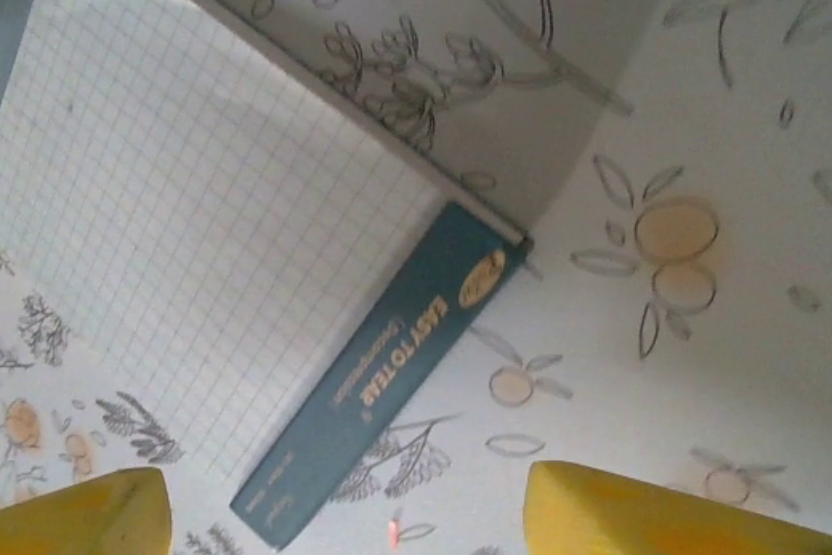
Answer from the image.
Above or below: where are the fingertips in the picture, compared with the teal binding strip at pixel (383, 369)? The fingertips appear below the teal binding strip at pixel (383, 369) in the picture.
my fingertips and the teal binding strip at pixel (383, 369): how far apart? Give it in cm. The teal binding strip at pixel (383, 369) is located 4.1 cm from the end effector's fingertips.
